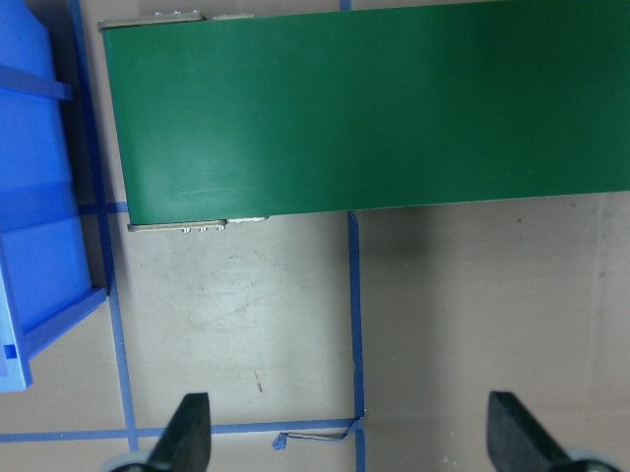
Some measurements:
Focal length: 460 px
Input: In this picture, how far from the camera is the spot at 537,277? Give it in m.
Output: The depth is 0.462 meters.
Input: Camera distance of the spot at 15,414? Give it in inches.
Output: Around 19.0 inches.
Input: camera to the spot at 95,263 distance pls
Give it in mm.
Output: I'd say 452 millimeters.
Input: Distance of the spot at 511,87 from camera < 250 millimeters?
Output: no
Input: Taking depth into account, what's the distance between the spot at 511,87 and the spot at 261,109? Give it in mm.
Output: Around 198 millimeters, point to point.
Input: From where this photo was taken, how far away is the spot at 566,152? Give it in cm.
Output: Roughly 37.0 centimeters from the viewpoint.
